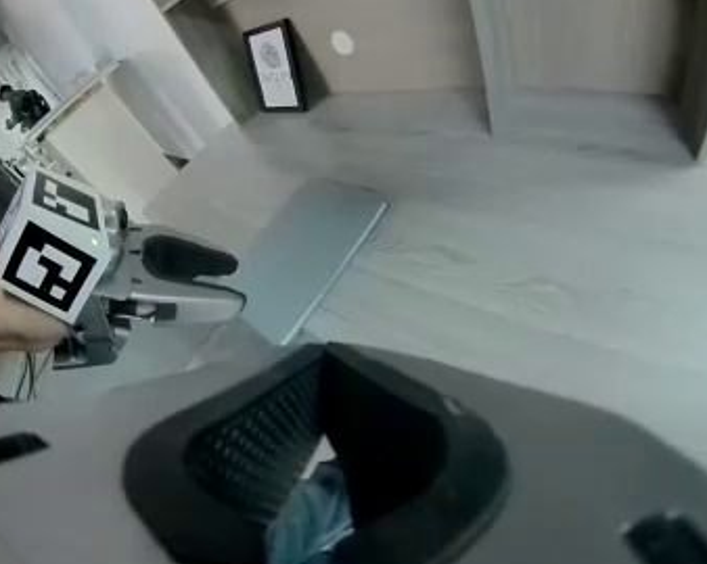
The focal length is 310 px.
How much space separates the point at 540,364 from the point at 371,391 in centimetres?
21.8

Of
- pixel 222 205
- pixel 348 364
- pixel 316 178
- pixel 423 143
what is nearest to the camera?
pixel 348 364

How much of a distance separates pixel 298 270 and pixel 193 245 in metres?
0.132

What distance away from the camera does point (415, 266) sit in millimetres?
335

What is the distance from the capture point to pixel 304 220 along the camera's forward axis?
1.386 feet

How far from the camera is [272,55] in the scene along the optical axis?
54.2cm

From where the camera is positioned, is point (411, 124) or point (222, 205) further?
point (222, 205)

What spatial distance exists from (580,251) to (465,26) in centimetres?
35.5

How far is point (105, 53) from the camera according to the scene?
97.9 cm

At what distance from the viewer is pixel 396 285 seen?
33.4cm

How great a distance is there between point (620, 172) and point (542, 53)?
0.680ft

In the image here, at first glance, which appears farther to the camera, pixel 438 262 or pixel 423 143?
pixel 423 143

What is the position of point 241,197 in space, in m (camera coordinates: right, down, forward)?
(-0.199, -0.144, 0.520)

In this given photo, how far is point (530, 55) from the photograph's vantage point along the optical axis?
1.128 ft

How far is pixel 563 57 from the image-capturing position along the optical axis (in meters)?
0.322

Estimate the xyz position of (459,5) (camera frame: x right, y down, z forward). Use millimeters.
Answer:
(163, -379, 324)

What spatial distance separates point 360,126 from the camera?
1.646 feet

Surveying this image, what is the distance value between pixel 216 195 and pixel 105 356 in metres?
0.413

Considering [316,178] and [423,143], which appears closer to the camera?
[423,143]

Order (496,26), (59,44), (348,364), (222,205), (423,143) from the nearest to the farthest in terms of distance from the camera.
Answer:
(348,364) < (496,26) < (423,143) < (222,205) < (59,44)

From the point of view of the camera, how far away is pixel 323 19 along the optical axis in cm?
44.1

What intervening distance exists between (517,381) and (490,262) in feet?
0.376

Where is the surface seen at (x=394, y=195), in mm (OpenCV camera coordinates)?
(54, -110, 394)
